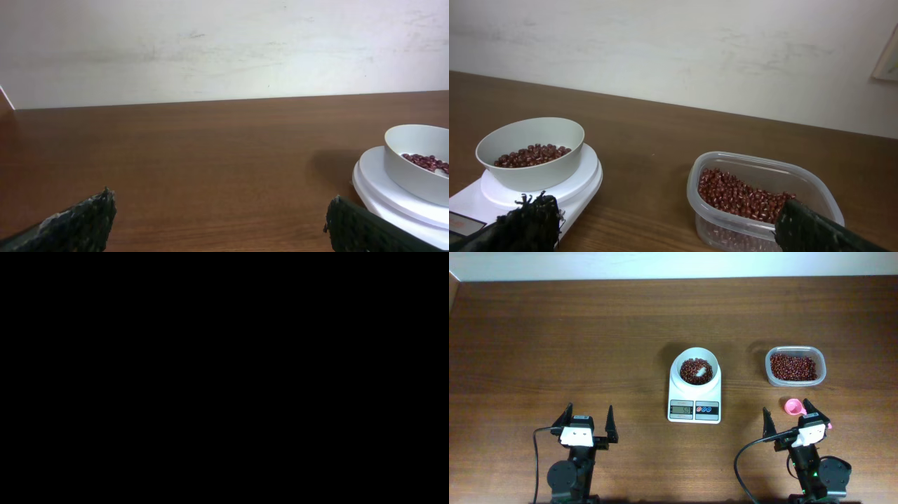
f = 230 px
[request] How far off is the scale at (381, 193) from the hand's fingertips? (Unit: cm)
[reply] approximately 26.6cm
